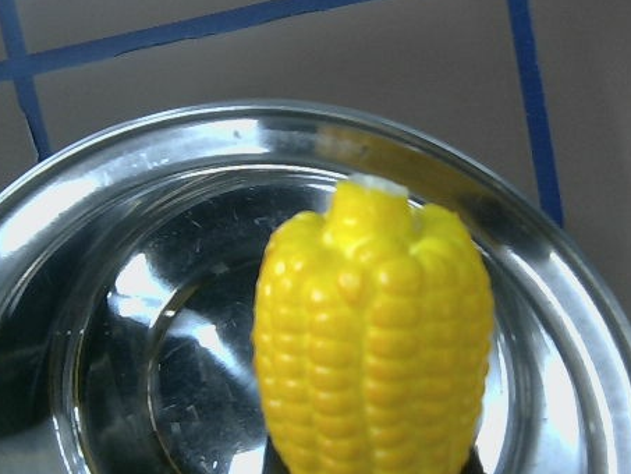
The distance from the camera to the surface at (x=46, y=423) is 257mm.
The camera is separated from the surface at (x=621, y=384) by 190mm.
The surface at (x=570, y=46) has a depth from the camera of 305mm.
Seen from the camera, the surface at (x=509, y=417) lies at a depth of 254mm.
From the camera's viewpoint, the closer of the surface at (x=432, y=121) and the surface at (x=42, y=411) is the surface at (x=42, y=411).
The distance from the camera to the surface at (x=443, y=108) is 311mm.
